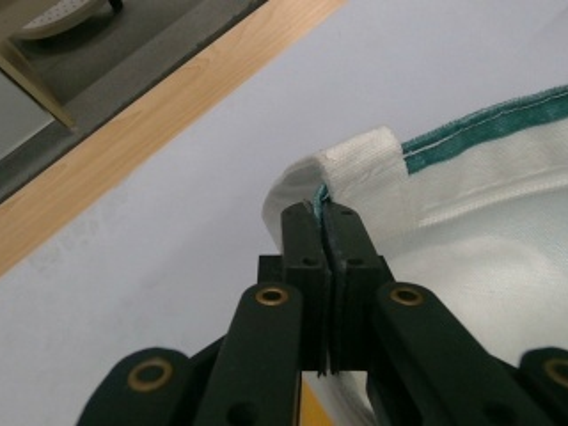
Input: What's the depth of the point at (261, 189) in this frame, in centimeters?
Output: About 26.6 cm
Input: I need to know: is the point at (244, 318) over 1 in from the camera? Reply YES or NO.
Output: YES
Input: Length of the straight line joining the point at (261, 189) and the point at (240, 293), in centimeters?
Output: About 7.4 cm
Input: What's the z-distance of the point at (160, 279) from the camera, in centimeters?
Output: About 25.0 cm
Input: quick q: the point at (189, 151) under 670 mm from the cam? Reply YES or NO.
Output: YES
